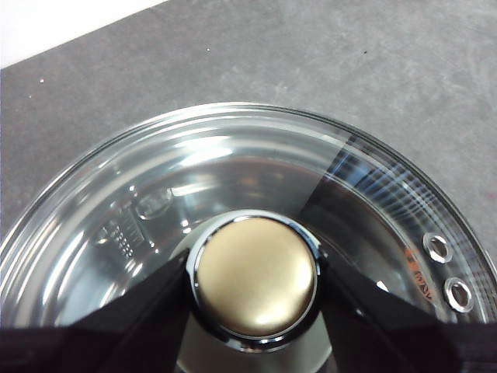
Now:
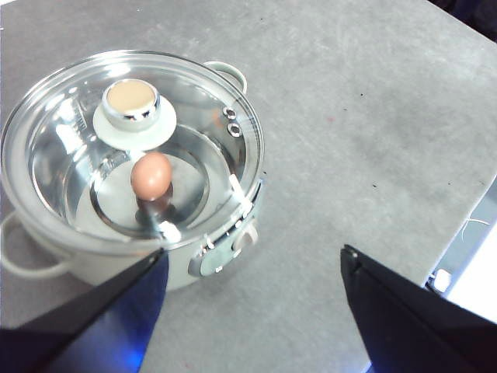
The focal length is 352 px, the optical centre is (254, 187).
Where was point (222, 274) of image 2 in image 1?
out of view
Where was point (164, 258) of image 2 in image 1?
on the gripper
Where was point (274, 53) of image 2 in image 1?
[390, 97]
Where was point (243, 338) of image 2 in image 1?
out of view
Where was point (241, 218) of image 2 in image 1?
out of view
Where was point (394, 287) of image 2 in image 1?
on the gripper
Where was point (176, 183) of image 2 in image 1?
hidden
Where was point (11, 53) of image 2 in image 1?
[50, 112]
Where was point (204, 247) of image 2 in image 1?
out of view
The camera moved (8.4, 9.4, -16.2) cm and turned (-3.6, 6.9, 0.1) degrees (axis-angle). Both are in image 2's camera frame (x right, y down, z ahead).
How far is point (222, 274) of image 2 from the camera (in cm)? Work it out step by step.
Match in image 1: out of view, so can't triangulate
Estimated depth ≈ 42.5 cm
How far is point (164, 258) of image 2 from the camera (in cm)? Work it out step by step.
Match in image 1: it moves with the camera, so can't triangulate
Estimated depth ≈ 12.5 cm
